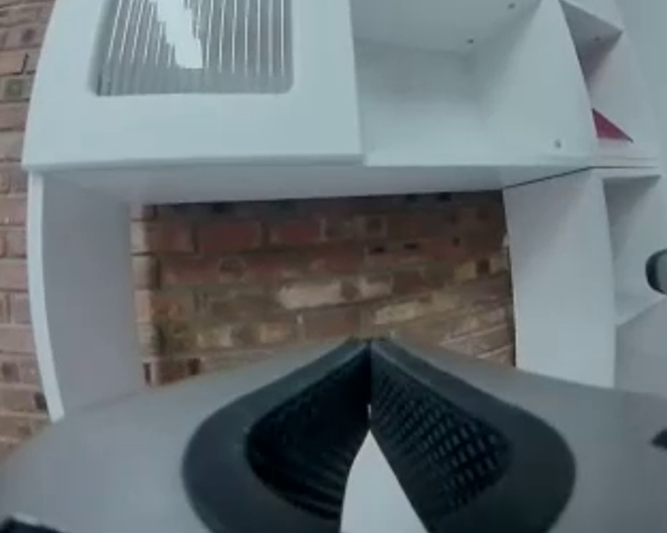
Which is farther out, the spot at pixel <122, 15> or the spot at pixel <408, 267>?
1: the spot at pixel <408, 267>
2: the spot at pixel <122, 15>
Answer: 1
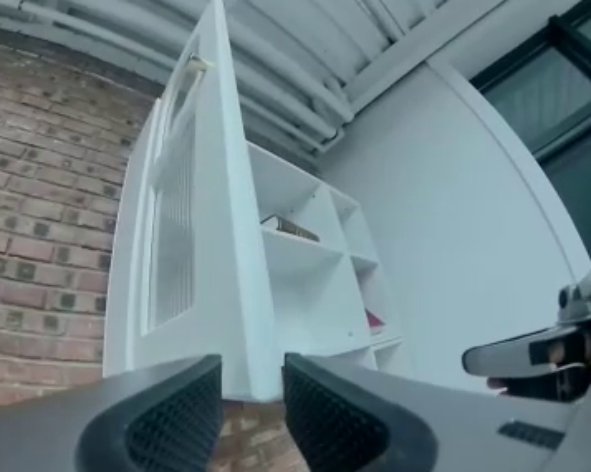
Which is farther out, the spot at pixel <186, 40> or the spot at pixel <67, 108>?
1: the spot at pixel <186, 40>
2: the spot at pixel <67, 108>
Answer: 1
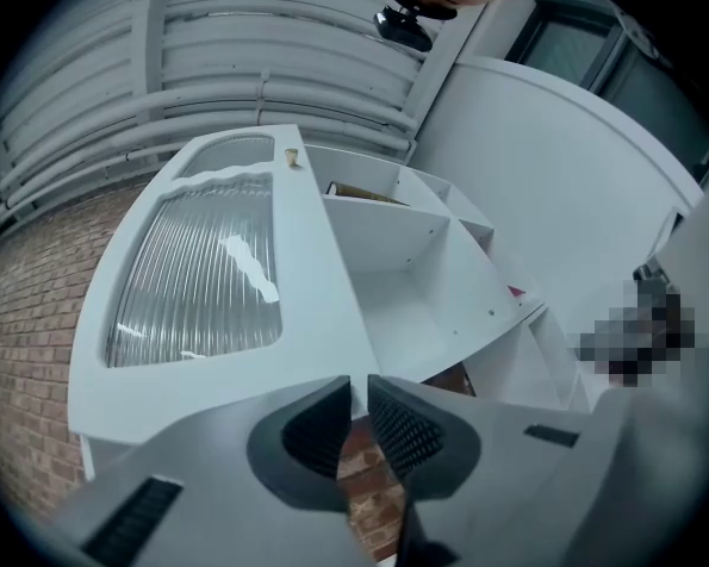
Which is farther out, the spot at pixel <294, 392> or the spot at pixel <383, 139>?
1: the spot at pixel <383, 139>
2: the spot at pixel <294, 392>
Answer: 1
